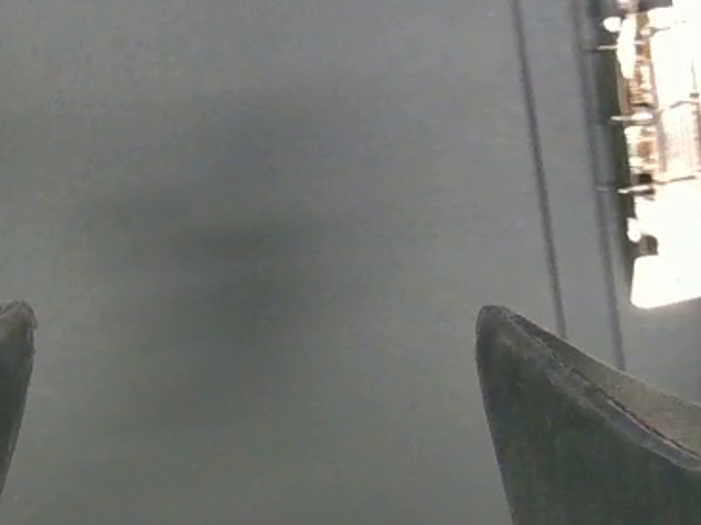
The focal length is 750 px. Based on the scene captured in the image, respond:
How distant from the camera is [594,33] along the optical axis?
0.829ft

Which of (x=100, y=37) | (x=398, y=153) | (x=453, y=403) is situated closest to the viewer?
(x=100, y=37)

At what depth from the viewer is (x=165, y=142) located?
0.24m

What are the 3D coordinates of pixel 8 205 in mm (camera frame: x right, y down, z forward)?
(-112, -19, 235)

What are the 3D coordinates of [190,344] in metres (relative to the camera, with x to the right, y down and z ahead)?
(-0.055, 0.028, 0.254)

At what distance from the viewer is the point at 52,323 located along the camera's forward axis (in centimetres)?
24.5

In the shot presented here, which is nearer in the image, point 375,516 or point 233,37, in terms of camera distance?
point 233,37

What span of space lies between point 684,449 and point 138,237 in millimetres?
195

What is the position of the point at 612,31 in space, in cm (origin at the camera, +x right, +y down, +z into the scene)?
(8.7, -7.7, 25.3)

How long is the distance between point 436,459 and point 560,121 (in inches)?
4.98

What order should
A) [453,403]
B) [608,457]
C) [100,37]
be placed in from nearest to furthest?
[608,457] → [100,37] → [453,403]

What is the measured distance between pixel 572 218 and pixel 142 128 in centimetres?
14.9

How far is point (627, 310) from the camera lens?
0.28m

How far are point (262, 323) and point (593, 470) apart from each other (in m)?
0.17

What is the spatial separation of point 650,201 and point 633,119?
2.9cm

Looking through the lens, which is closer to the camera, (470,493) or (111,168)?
(111,168)

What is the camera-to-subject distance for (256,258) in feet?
0.82

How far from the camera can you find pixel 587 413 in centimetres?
9.9

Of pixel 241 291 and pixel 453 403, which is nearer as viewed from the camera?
pixel 241 291

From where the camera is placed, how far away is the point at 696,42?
23.7 cm

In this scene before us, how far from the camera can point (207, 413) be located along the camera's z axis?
0.26 m

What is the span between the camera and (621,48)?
252 mm

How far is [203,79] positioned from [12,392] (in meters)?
0.13
